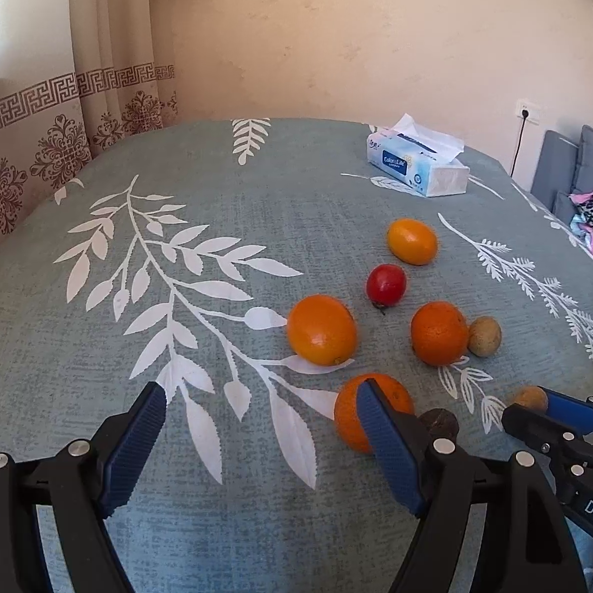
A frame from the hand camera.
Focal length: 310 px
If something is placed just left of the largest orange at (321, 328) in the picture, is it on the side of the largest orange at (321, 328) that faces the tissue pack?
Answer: no
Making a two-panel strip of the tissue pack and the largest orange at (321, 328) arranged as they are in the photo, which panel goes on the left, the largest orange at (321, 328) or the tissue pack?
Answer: the largest orange
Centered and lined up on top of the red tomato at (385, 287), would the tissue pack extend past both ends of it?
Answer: yes
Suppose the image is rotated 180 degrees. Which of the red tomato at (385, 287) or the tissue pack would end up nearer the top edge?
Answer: the red tomato
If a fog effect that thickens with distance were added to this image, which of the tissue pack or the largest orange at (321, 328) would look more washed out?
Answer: the tissue pack
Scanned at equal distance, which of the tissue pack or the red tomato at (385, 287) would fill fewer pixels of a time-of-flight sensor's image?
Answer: the red tomato
